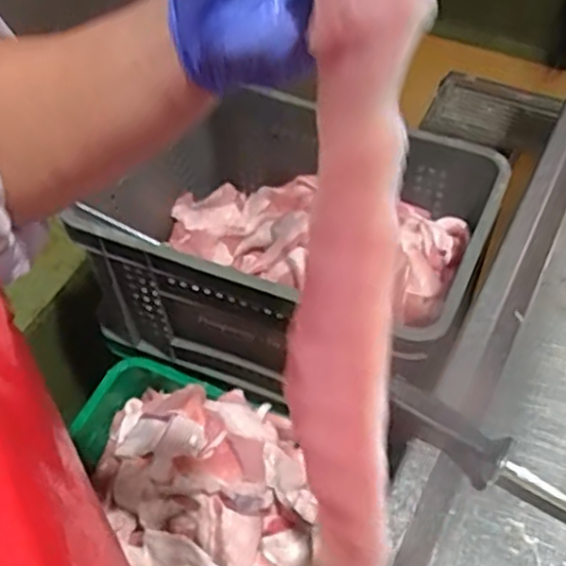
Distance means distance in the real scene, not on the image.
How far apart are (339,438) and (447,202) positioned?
0.782 m

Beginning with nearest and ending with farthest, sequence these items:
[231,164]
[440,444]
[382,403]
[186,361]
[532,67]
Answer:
[382,403]
[440,444]
[186,361]
[231,164]
[532,67]

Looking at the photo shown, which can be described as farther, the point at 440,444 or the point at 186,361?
the point at 186,361

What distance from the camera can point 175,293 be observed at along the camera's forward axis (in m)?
0.970

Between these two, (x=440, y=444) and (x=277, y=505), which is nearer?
(x=440, y=444)

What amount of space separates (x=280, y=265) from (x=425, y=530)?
0.489m

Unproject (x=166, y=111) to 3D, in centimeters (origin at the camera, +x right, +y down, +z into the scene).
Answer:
(-5.7, -8.4, 36.6)

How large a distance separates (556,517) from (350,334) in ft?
1.238

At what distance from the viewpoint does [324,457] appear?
376 mm

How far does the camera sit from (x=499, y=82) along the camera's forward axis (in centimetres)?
254.5

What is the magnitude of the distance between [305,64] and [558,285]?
558mm

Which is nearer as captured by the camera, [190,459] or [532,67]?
[190,459]

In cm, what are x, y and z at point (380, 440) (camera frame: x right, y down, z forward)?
(4.8, 7.8, 35.5)

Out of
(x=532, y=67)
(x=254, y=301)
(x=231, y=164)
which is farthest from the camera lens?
(x=532, y=67)

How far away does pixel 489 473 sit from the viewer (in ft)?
1.945

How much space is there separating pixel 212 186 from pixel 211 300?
383 mm

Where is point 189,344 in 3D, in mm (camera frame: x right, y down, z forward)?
(-134, 90, 1060)

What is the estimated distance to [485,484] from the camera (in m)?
0.604

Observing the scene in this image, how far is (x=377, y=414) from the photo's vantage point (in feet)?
1.151

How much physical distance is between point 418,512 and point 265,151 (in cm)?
72.0

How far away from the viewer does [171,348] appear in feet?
3.538

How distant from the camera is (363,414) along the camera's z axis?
35.4 cm

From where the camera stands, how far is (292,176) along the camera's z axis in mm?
1153
